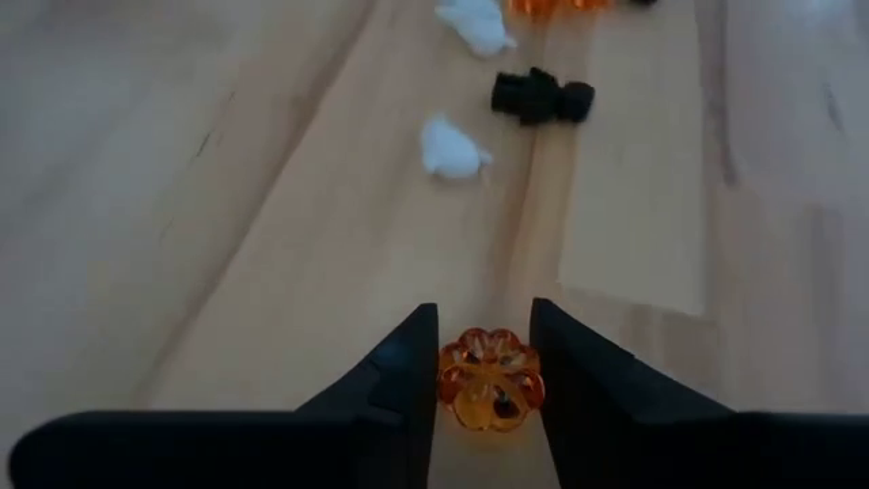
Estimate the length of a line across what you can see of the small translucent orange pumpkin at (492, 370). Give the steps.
Actual span ≈ 2.0 cm
Edges: (492, 330), (492, 429)
Span in the image = 429 - 330 = 99 px
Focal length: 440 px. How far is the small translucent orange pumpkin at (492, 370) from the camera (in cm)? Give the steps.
Depth = focal length × actual span / span in the image = 440 × 2.0 / 99 = 8.9 cm
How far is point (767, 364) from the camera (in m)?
0.116
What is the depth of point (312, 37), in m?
0.185
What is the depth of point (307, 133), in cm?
15.7
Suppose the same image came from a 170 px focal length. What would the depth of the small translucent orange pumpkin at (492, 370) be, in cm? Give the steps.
Depth = focal length × actual span / span in the image = 170 × 2.0 / 99 = 3.4 cm
